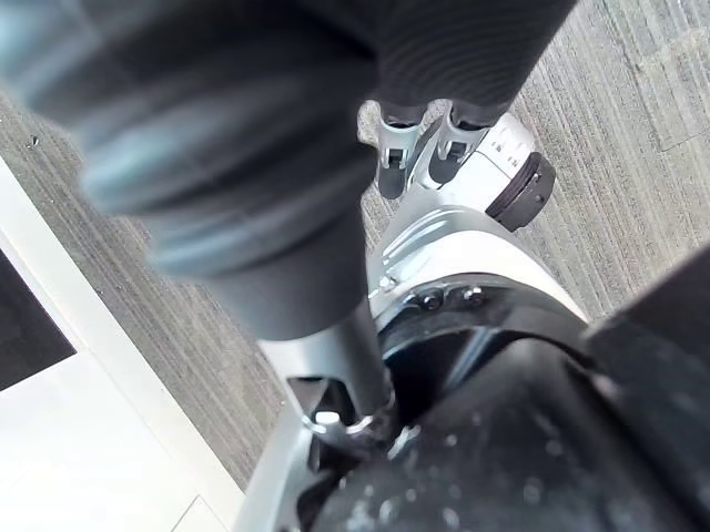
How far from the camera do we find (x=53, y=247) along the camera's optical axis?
75.1cm

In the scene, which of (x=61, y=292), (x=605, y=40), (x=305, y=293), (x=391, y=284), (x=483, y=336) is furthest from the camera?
(x=61, y=292)

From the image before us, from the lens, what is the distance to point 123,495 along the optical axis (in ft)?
2.09

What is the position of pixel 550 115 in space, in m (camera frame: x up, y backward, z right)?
(0.251, -0.511, 0.312)

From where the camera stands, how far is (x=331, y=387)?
7.1 cm

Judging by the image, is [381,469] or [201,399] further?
[201,399]

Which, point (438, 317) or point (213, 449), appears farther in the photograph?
point (213, 449)

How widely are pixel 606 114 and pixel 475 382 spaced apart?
24.22 inches

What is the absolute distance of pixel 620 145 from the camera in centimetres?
50.3

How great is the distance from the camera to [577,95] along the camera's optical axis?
1.631ft

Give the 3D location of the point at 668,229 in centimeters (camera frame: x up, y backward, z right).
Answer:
(7.9, -52.0, 50.5)

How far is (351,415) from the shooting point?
0.08m

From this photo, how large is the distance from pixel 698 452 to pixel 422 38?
8.1cm

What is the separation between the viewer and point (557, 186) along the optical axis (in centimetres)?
53.4

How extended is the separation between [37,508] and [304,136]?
2.554 feet

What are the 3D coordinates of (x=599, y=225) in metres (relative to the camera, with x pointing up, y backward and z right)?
(0.088, -0.539, 0.407)

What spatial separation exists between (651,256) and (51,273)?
1142 millimetres

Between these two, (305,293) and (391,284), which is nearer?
(305,293)

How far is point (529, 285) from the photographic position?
0.12 meters

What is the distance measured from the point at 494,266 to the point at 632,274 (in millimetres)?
579

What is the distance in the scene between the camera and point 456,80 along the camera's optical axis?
0.264ft

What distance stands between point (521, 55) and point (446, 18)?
2.3 cm

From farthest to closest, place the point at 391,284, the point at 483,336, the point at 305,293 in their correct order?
the point at 391,284 → the point at 483,336 → the point at 305,293
